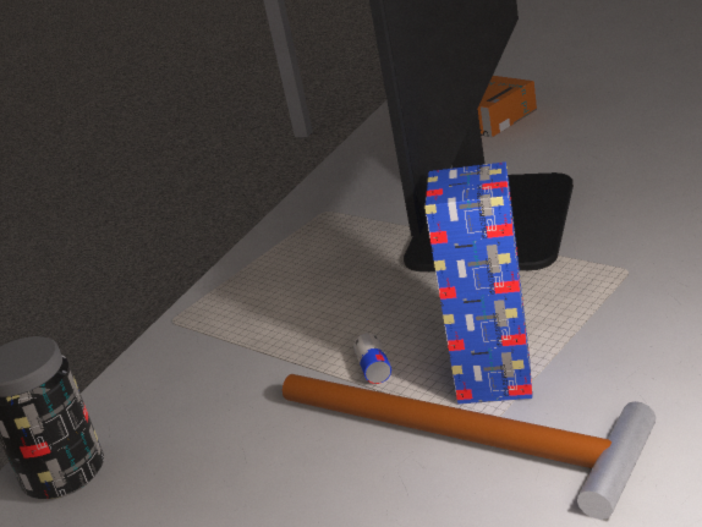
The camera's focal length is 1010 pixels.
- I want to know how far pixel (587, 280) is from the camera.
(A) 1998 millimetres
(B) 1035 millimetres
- (B)
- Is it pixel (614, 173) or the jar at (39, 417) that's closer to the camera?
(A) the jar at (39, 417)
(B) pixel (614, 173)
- (A)
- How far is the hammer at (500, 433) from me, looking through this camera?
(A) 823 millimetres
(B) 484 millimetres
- (A)
